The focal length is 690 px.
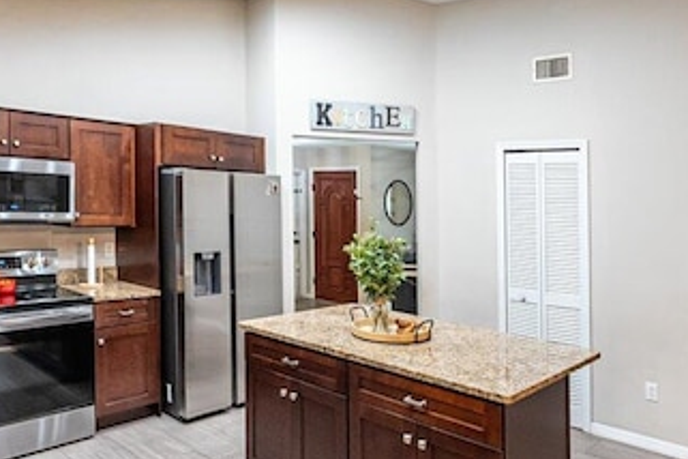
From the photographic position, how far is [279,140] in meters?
5.23

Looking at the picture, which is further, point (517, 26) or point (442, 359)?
point (517, 26)

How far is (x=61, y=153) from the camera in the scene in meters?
4.56

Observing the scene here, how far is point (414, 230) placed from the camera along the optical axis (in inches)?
231

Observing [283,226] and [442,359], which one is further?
[283,226]

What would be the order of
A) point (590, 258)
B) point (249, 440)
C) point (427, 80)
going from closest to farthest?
point (249, 440), point (590, 258), point (427, 80)

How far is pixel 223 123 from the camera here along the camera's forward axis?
5.55 metres

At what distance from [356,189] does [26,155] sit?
11.1 feet

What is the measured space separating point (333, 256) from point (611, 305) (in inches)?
131

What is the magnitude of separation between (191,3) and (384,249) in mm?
3063

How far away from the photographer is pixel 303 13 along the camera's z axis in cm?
514

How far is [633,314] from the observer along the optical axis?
15.2 ft

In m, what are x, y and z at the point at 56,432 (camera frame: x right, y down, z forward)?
(-1.74, 1.20, 4.40)

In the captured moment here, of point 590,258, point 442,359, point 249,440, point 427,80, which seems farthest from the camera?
point 427,80

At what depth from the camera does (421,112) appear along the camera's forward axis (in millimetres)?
5645

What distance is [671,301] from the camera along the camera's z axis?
4.43 meters

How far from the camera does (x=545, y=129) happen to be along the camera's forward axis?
4992 millimetres

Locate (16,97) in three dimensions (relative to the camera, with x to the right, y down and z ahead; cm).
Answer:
(-225, -91, 467)

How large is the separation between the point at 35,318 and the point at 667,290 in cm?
391

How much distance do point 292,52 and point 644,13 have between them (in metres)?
2.51

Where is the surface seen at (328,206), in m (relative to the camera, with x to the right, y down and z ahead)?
(-0.16, -0.26, 7.40)

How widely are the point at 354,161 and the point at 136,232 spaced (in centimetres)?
262

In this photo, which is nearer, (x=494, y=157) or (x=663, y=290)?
(x=663, y=290)
